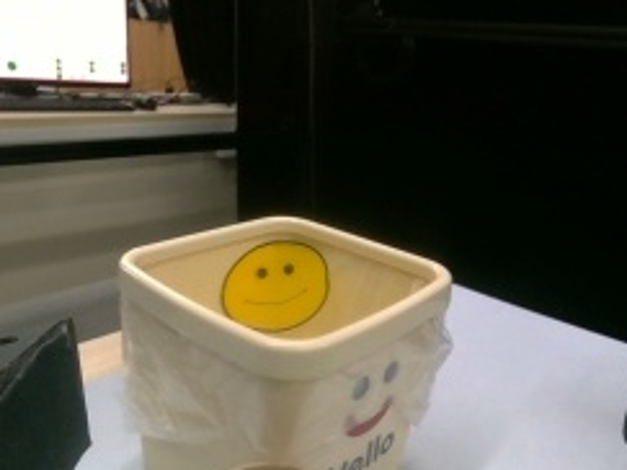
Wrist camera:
### For this image, determine the depth of the bin @ (285, 355). (in cm) Format: JSON
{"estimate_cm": 24.6}

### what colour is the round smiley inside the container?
the round smiley is yellow.

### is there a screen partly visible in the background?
yes, at the top left

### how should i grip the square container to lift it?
pinch one side of the rim gently

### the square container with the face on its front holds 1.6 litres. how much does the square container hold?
1.6 litres

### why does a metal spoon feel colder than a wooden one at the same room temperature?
metal conducts heat away from your hand faster than wood does.

### From this photo, how wide is the bin @ (285, 355)? (in cm) Format: JSON
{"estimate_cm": 18.4}

